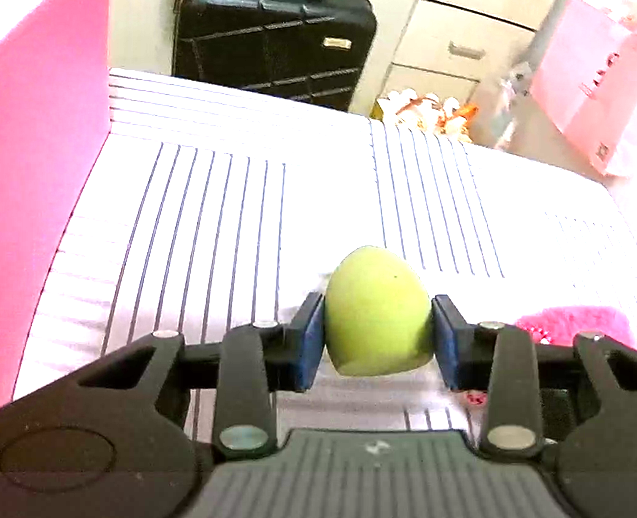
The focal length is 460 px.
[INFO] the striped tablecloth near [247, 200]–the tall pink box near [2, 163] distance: 131 mm.
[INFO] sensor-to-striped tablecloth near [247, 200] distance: 232 mm.
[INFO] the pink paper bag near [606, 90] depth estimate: 667 mm.
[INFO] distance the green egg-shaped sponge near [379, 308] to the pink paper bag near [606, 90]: 787 mm.
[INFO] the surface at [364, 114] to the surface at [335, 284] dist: 1050 mm.
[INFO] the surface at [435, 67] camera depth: 1031 mm.
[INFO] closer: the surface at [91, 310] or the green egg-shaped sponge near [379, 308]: The green egg-shaped sponge near [379, 308].
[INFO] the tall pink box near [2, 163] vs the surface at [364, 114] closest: The tall pink box near [2, 163].
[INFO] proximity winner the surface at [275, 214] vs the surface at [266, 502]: The surface at [266, 502].
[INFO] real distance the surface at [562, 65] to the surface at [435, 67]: 345 mm.
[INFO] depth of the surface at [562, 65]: 767 mm.
